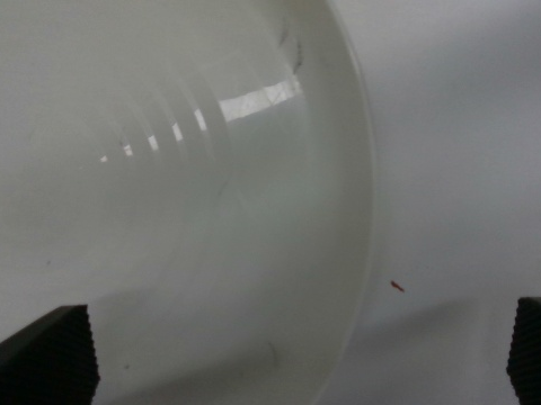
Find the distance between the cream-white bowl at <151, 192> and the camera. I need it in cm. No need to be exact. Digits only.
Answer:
14
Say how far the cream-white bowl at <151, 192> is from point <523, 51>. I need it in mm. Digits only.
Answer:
107
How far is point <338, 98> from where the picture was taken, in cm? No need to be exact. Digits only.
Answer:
14
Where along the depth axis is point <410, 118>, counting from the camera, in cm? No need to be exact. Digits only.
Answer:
14
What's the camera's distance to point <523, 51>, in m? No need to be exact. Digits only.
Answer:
0.13
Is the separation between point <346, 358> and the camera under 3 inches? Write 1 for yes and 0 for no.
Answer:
0
